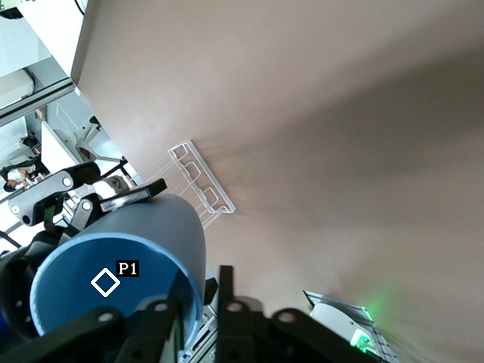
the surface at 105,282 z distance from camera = 7.9 in
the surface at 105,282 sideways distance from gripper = left by 2.7 in
